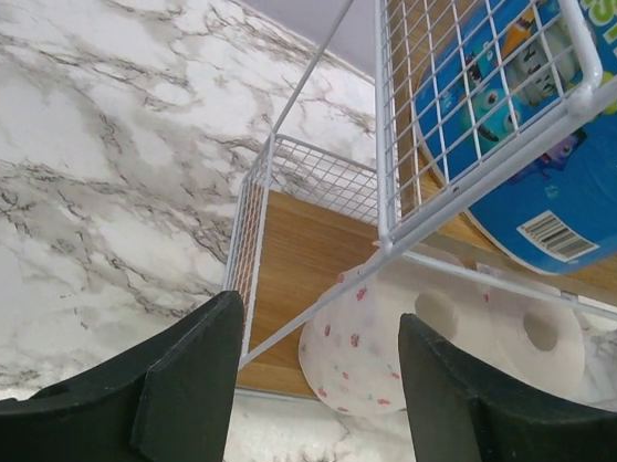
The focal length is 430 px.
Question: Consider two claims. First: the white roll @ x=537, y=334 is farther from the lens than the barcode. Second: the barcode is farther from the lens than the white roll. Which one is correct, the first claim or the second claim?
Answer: The first claim.

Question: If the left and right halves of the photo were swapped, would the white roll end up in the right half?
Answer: No.

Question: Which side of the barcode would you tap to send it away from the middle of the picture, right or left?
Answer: Left.

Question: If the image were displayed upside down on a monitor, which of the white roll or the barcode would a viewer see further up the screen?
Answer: The white roll.

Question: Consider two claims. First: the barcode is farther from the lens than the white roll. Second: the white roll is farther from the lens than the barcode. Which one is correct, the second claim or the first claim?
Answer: The second claim.

